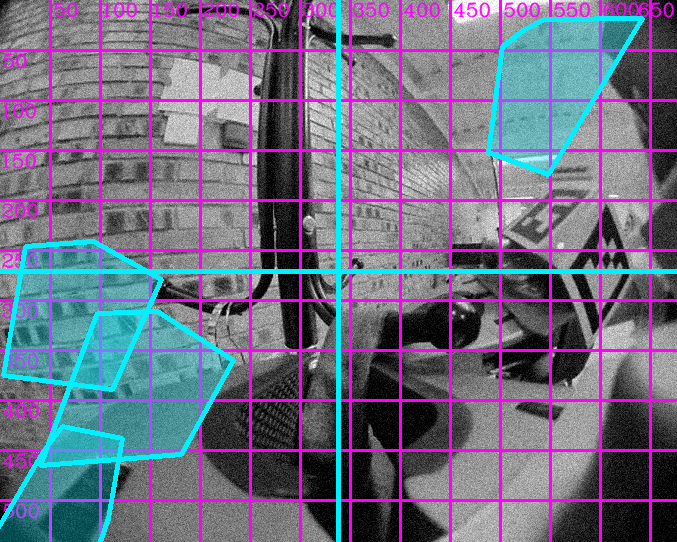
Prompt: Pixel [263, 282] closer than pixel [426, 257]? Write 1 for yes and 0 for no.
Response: 1

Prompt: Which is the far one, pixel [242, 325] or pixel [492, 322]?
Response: pixel [242, 325]

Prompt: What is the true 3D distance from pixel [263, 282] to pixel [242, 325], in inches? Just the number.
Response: 16.7

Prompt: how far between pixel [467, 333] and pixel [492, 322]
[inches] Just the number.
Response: 2.3

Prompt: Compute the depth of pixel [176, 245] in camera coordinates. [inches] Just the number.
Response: 14.2

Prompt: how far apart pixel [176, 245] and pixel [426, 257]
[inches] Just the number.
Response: 59.6

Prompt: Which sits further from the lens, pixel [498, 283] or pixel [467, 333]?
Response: pixel [498, 283]

